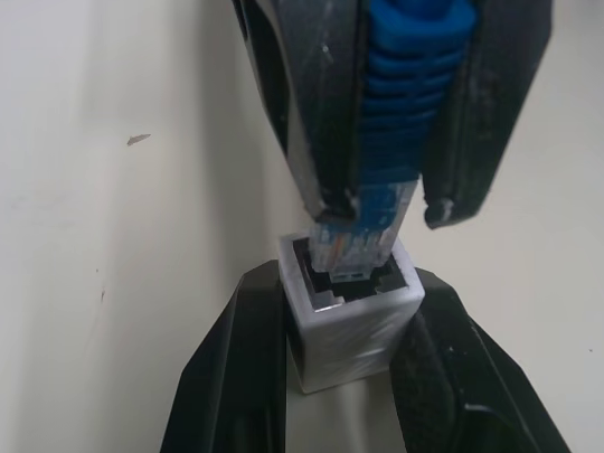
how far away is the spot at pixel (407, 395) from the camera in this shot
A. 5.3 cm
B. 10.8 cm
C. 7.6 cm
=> C. 7.6 cm
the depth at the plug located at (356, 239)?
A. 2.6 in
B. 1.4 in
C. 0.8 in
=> A. 2.6 in
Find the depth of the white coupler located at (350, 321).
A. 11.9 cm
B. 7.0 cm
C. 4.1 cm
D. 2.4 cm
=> B. 7.0 cm
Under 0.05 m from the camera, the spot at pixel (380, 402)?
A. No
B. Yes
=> A. No
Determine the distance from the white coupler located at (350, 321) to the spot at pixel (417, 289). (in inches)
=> 0.5 in.
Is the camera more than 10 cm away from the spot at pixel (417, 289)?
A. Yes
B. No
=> B. No
